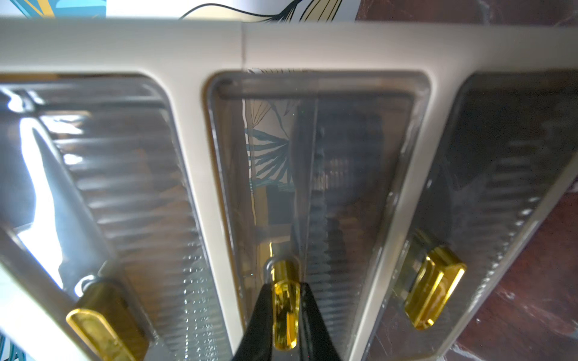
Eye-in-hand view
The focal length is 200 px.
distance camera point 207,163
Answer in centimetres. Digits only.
6.2
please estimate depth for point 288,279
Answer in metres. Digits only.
0.083
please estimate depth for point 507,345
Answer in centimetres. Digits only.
12.2
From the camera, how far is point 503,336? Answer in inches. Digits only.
4.9
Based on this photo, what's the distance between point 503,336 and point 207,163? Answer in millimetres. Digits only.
194
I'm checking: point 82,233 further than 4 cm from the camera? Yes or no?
yes
